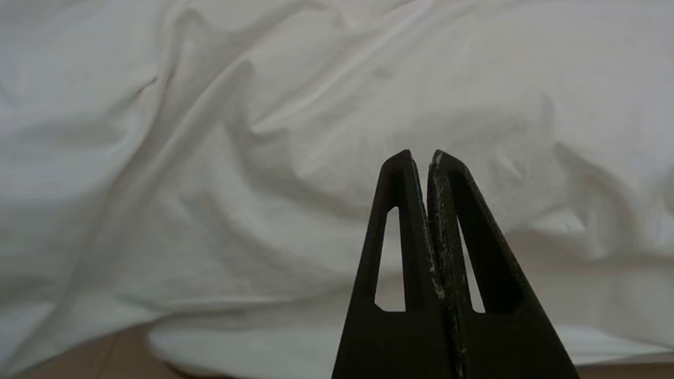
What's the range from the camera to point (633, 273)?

~43.1cm.

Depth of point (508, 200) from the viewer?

~33.0cm.

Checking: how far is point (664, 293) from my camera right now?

~43.7cm.

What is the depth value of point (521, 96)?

~33.8cm.

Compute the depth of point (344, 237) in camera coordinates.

~38.1cm.

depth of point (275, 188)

~38.9cm.

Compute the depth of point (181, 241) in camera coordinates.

~43.0cm.

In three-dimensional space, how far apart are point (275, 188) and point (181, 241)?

~10.4cm.

